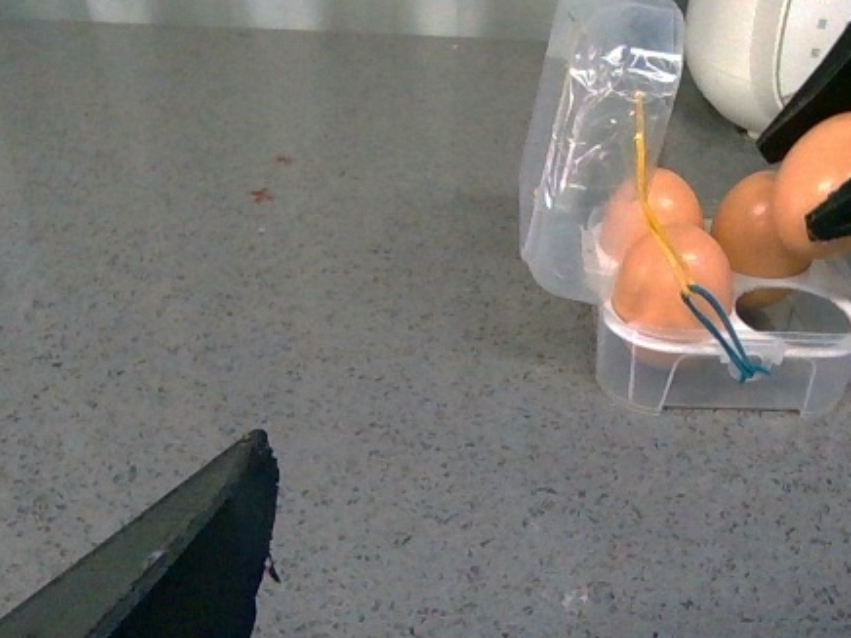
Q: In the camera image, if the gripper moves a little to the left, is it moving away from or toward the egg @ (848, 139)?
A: away from
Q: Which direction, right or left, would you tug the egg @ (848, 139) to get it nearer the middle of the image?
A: left
